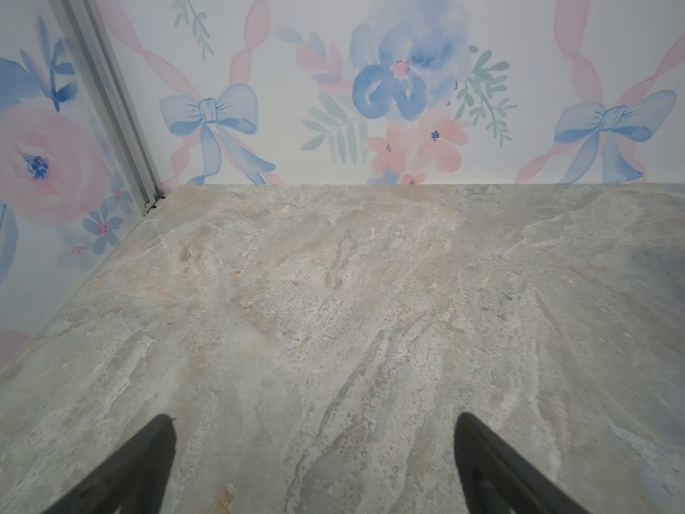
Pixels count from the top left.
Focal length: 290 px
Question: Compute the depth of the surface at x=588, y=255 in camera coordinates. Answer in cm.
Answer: 32.6 cm.

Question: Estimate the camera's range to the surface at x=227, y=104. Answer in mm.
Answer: 402 mm.

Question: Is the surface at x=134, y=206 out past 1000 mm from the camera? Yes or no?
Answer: No.

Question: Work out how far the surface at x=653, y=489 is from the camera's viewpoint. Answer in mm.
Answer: 171 mm.

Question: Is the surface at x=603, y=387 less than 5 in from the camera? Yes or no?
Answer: No.

